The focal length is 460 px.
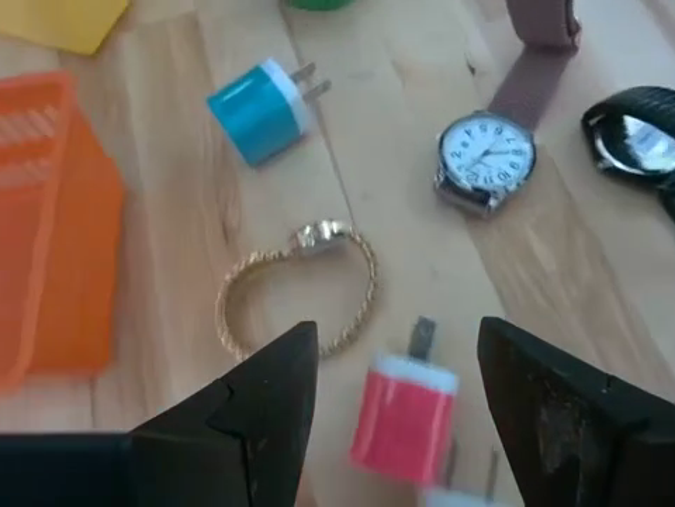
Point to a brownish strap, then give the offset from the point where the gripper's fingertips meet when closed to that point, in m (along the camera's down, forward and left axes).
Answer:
(529, 88), offset (-0.094, 0.091, -0.070)

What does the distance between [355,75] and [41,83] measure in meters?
0.130

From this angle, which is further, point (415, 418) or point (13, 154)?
point (13, 154)

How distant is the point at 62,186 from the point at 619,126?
0.211 metres

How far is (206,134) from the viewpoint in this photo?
0.222 metres

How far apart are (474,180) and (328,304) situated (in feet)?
0.249

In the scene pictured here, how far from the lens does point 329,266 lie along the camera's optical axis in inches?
7.40

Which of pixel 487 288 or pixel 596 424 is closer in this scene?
pixel 596 424

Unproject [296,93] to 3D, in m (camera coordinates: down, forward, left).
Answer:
(-0.066, 0.190, 0.017)

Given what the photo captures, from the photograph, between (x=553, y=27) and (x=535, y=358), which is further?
(x=553, y=27)

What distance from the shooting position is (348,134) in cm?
21.1

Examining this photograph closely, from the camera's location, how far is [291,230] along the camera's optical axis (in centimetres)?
19.7

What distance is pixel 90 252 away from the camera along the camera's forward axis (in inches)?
6.99

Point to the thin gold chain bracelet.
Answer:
(294, 286)

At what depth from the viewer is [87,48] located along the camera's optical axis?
25.3 cm

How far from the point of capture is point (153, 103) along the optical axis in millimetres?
234

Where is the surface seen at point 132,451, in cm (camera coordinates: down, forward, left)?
(1.5, 3.5, 1.5)

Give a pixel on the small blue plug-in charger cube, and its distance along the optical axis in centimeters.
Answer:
[260, 114], 18.9 centimeters

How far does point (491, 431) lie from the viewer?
0.156 meters

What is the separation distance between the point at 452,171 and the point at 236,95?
0.308 feet
